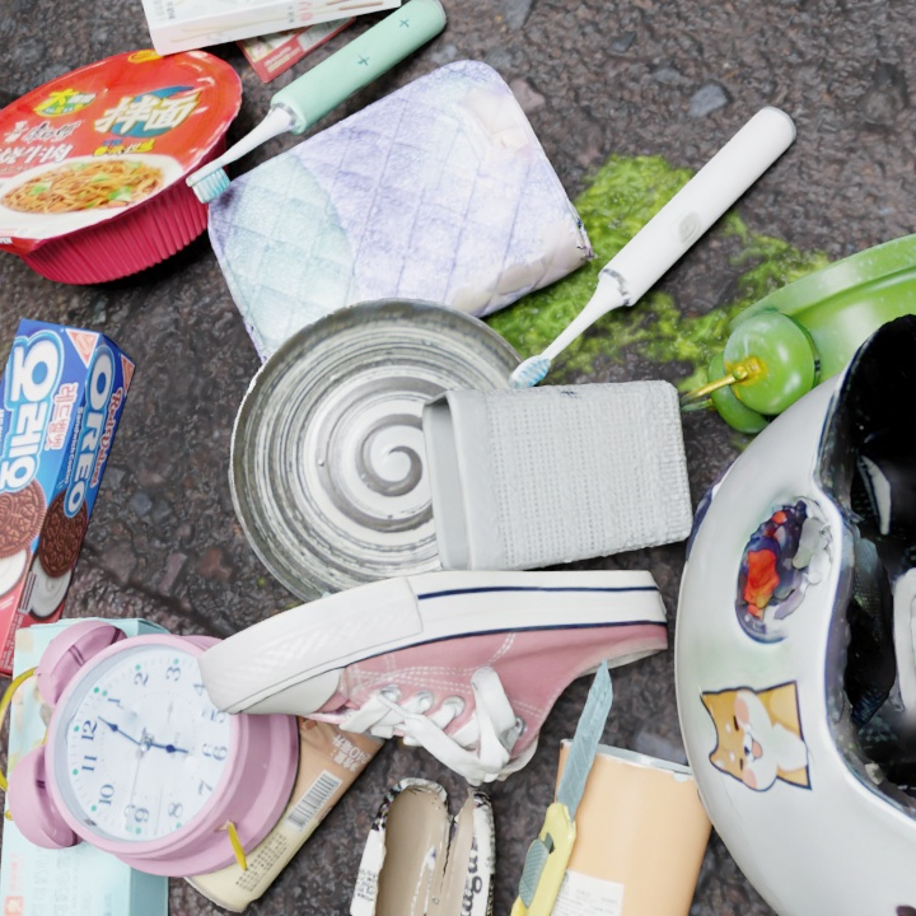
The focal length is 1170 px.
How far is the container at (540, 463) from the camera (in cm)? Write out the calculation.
Opposite edges: (425, 467), (686, 467)
Real size ≈ 13.0 cm
Size in the image = 686 - 425 = 261 px
Depth = focal length · real size / size in the image = 1170 · 13.0 / 261 = 58.3 cm
